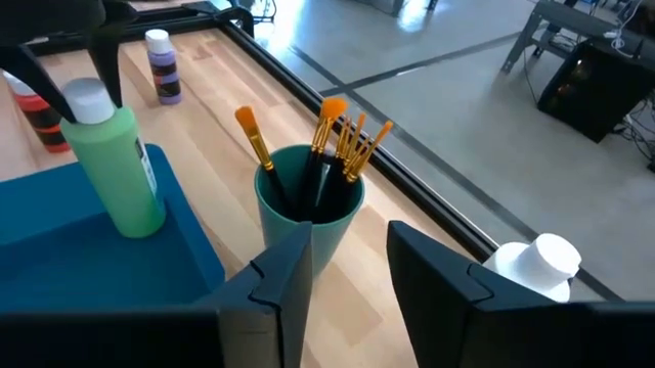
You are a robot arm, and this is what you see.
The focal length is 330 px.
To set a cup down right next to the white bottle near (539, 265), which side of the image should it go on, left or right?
right
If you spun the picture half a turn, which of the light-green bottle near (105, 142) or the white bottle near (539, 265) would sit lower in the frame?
the light-green bottle
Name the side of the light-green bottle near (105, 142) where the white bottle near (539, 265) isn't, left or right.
left
